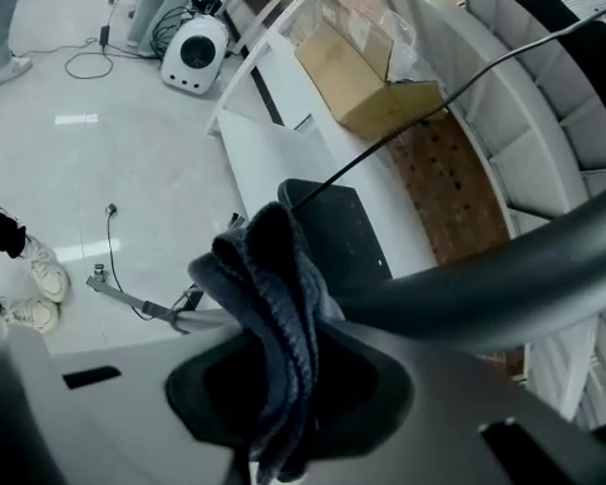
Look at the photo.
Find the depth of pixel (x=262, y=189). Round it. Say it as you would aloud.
eighty centimetres
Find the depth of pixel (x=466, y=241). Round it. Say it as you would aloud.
eighty centimetres
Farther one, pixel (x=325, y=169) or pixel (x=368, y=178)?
pixel (x=325, y=169)
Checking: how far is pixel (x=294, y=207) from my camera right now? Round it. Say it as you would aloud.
twenty centimetres
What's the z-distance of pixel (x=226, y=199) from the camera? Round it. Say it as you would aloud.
eighty-five centimetres
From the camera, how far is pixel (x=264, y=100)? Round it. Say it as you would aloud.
one hundred thirty-five centimetres
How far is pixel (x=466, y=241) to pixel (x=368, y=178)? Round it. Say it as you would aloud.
seventy-five centimetres
